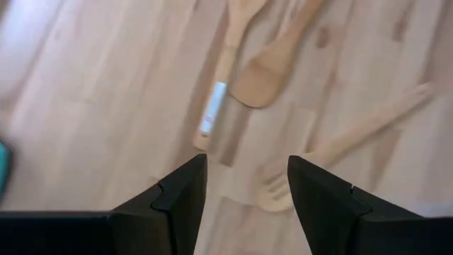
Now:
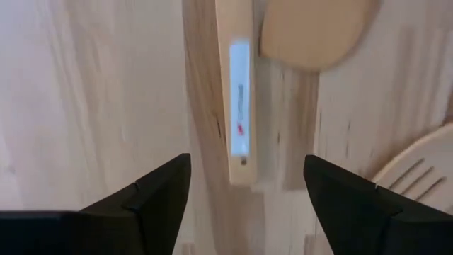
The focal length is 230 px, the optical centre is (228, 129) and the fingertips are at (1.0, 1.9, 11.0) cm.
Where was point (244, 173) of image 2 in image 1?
[202, 142]
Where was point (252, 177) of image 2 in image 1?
[206, 147]
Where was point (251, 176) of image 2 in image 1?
[206, 146]
